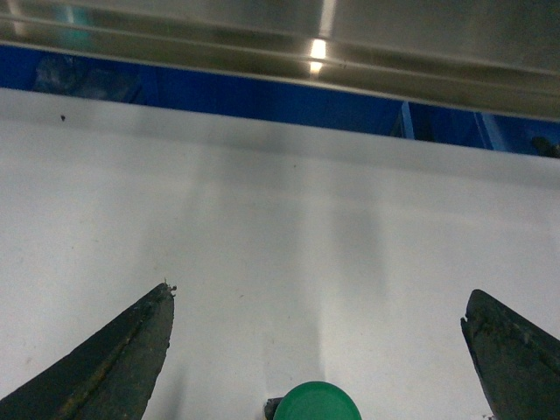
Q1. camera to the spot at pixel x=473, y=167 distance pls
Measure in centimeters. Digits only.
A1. 32.8

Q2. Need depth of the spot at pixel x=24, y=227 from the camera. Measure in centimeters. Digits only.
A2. 25.2

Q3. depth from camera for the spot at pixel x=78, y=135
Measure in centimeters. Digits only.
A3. 29.8

